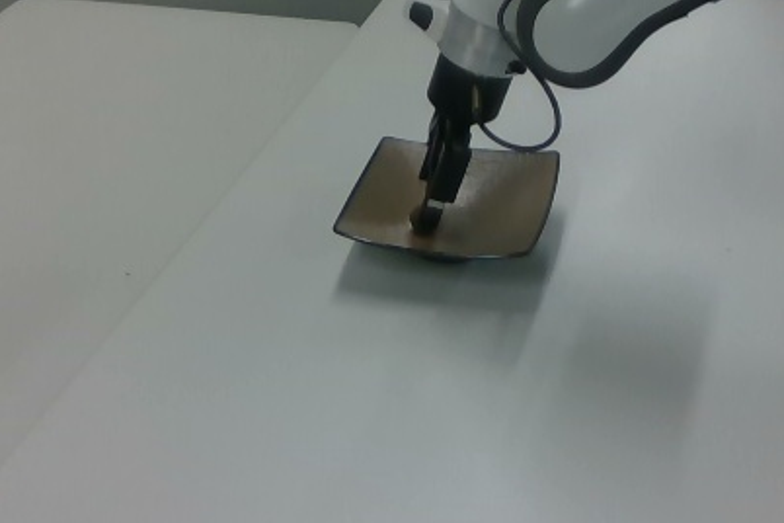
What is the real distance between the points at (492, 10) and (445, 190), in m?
0.183
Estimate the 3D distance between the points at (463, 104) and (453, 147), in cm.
4.2
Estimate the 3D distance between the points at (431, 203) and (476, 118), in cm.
9.8
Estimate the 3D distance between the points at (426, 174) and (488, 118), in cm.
13.8
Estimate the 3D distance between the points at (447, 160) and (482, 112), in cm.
5.8
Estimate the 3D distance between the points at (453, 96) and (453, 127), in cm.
3.2
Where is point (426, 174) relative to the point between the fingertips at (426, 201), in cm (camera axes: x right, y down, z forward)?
0.2, -3.1, 2.5
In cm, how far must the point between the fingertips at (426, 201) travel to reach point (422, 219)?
5.2
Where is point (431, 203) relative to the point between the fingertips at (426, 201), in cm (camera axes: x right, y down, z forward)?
0.1, 0.6, -5.9
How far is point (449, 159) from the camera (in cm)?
113.0
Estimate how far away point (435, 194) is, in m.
1.155
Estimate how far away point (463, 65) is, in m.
1.103
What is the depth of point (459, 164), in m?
1.133
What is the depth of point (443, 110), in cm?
114.1
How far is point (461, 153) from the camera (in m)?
1.128
